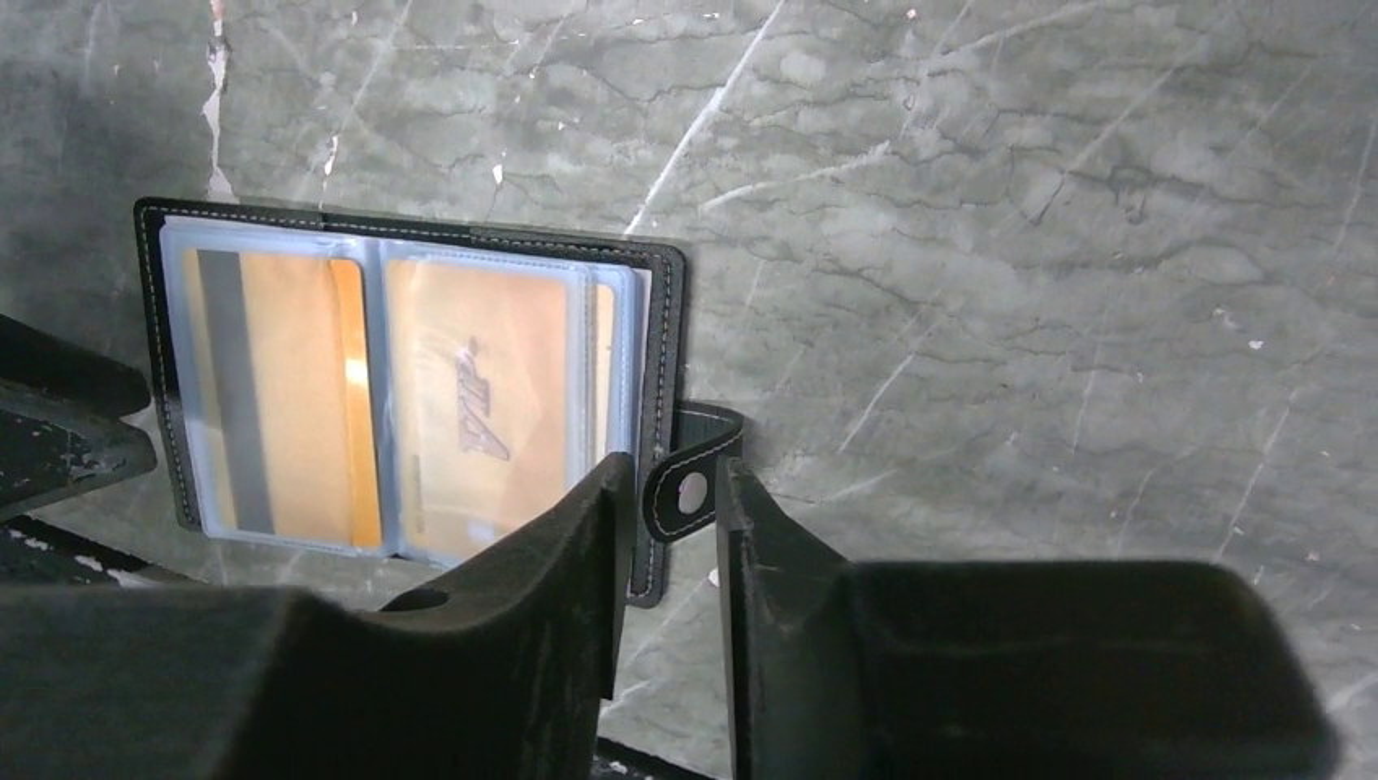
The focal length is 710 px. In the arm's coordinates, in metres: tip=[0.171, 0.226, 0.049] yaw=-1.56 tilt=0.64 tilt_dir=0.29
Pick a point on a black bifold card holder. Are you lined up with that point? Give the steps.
Black bifold card holder: at (413, 366)
Going straight down, the gripper lands at: (712, 417)
Gap right in the picture ≈ -0.083 m
Gap up in the picture ≈ 0.012 m
Picture right, in the arm's axes = (cos(yaw), sin(yaw)) = (cos(-1.56), sin(-1.56)) = (0.011, -1.000)
Picture up, in the arm's axes = (-sin(yaw), cos(yaw)) = (1.000, 0.011)
Move = gap right · picture right + gap up · picture up = -0.083 · (0.011, -1.000) + 0.012 · (1.000, 0.011) = (0.011, 0.083) m
New position = tip + move = (0.171, 0.226) + (0.011, 0.083) = (0.182, 0.309) m
Length of the move = √(0.011² + 0.083²) = 0.084 m
Lined up (within 0.02 m)? 0.084 ≥ 0.02, so no
